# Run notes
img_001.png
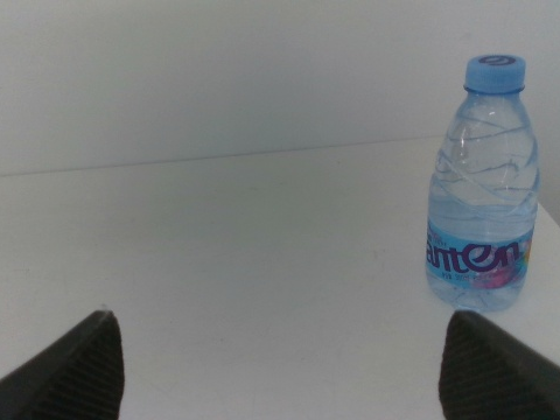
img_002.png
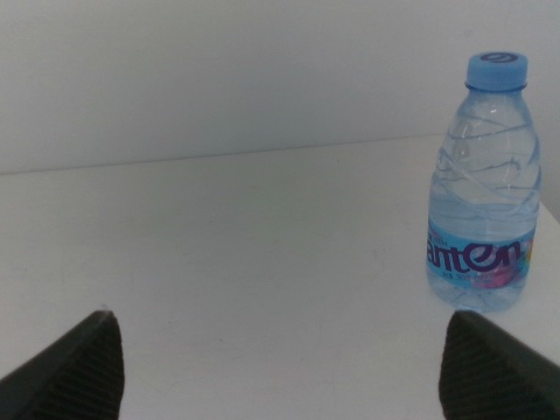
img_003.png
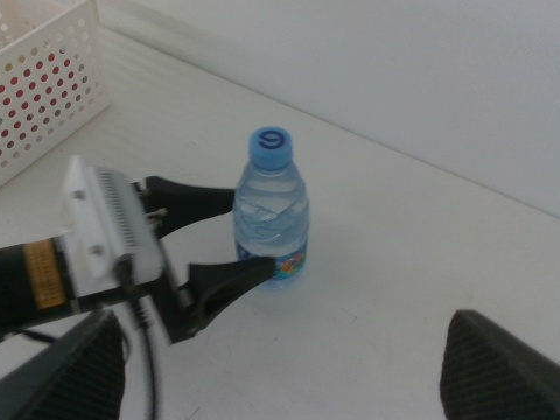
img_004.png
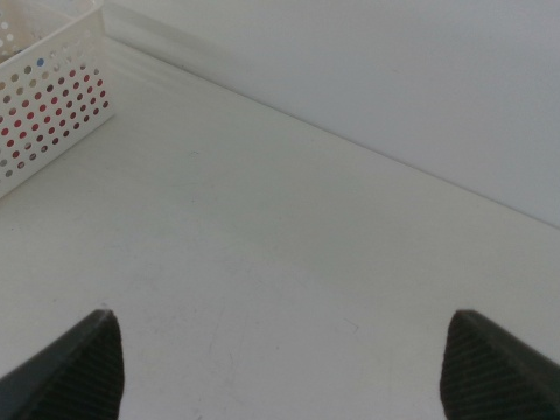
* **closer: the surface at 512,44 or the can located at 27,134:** the surface at 512,44
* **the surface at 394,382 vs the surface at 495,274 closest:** the surface at 394,382
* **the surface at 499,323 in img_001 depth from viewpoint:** 34.9 cm
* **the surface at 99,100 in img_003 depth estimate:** 61.9 cm
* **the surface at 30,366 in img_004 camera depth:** 8.8 cm
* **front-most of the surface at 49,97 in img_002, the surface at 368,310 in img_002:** the surface at 368,310 in img_002
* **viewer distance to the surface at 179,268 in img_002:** 42.9 cm
